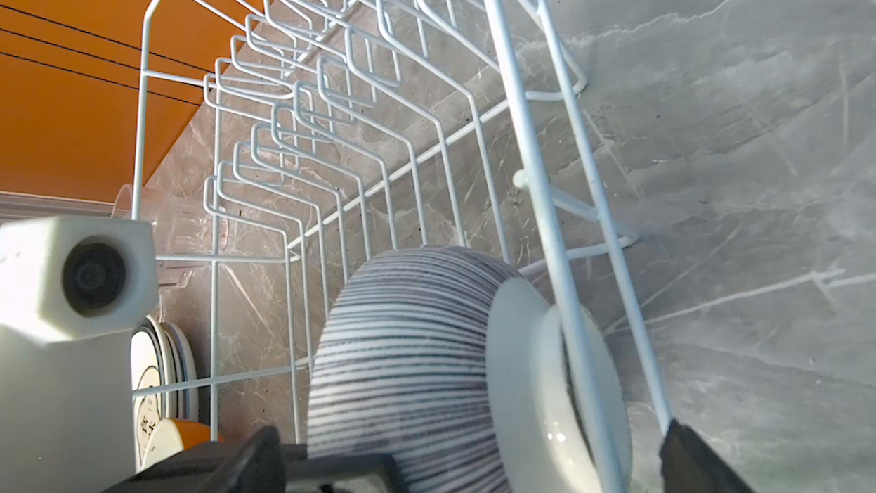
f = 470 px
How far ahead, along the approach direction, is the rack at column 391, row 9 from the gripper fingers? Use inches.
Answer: 12.4
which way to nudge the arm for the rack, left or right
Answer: left
